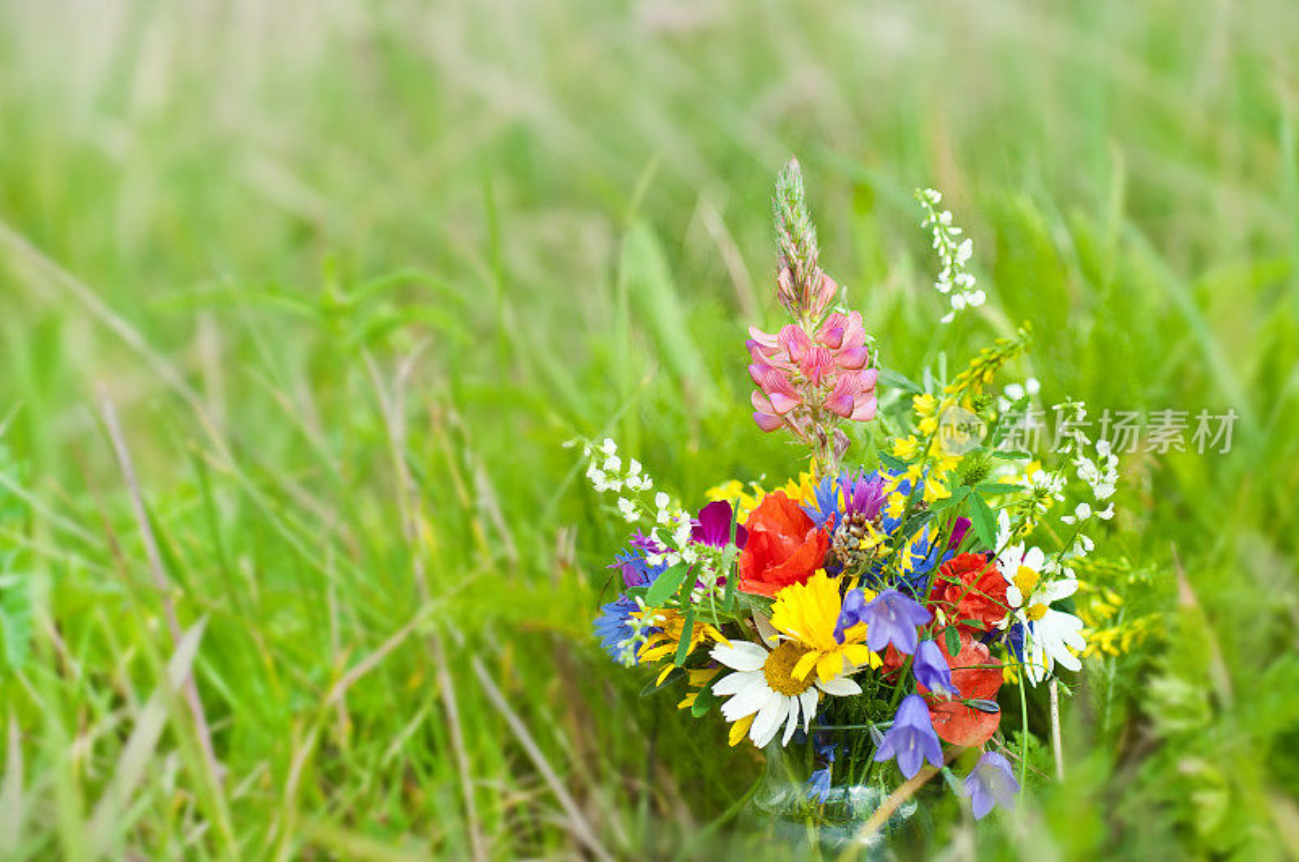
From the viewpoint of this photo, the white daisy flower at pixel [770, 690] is fifty-eight centimetres away.
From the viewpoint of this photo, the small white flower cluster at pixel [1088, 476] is sixty centimetres away.
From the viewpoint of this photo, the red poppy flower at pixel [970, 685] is fifty-nine centimetres away.
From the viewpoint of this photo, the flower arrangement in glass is fifty-seven centimetres away.
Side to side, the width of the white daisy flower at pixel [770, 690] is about four centimetres.
